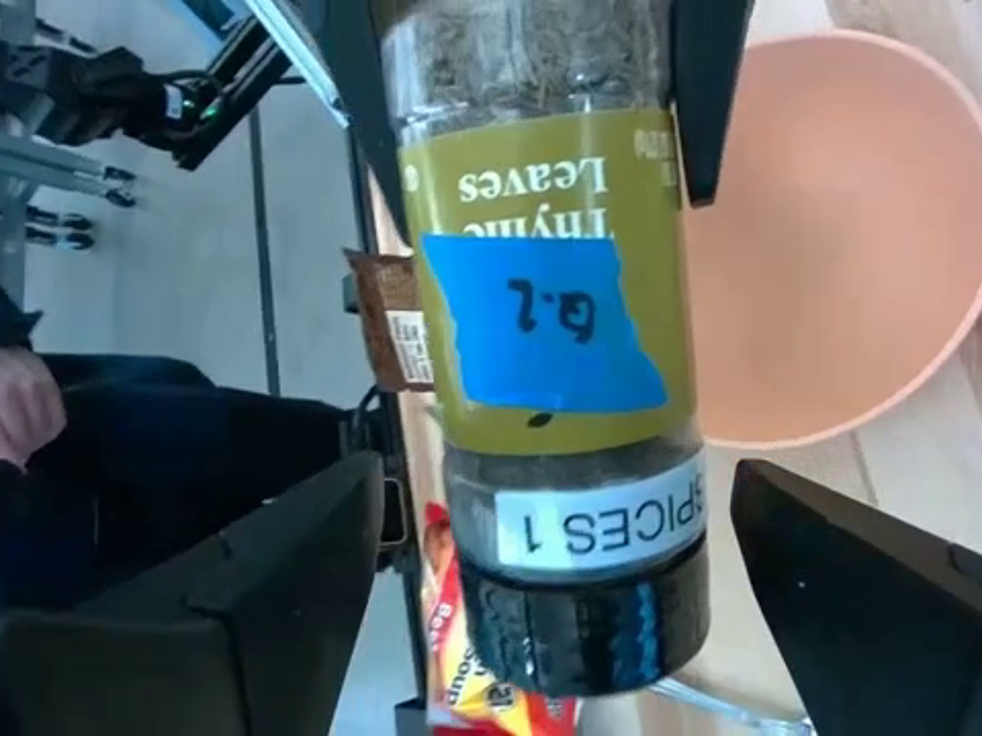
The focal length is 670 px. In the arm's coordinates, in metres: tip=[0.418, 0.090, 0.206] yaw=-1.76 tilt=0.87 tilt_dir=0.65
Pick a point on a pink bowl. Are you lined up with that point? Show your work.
Pink bowl: at (870, 244)
Going straight down, the gripper lands at: (563, 483)
Gap right in the image ≈ 0.009 m
Gap up in the image ≈ 0.096 m
Image right, in the arm's axes = (cos(yaw), sin(yaw)) = (cos(-1.76), sin(-1.76)) = (-0.188, -0.982)
Image up, in the arm's axes = (-sin(yaw), cos(yaw)) = (0.982, -0.188)
Move = gap right · image right + gap up · image up = 0.009 · (-0.188, -0.982) + 0.096 · (0.982, -0.188) = (0.093, -0.027) m
Target = tip + move = (0.418, 0.090) + (0.093, -0.027) = (0.511, 0.063) m
Distance to move = √(0.093² + (-0.027)²) = 0.097 m
Lined up (within 0.02 m)? 0.097 ≥ 0.02, so no
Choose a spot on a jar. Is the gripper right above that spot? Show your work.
Jar: at (549, 307)
Going straight down, the gripper lands at: (563, 483)
Gap right in the image ≈ 0.013 m, after correcting for the viewing angle (in raw pixels, the point is left of the landing spot)
Gap up in the image ≈ 0.023 m
Image right, in the arm's axes = (cos(yaw), sin(yaw)) = (cos(-1.76), sin(-1.76)) = (-0.188, -0.982)
Image up, in the arm's axes = (-sin(yaw), cos(yaw)) = (0.982, -0.188)
Move = gap right · image right + gap up · image up = 0.013 · (-0.188, -0.982) + 0.023 · (0.982, -0.188) = (0.020, -0.017) m
Target = tip + move = (0.418, 0.090) + (0.020, -0.017) = (0.438, 0.073) m
Distance to move = √(0.020² + (-0.017)²) = 0.026 m
Lined up (within 0.02 m)? 0.026 ≥ 0.02, so no
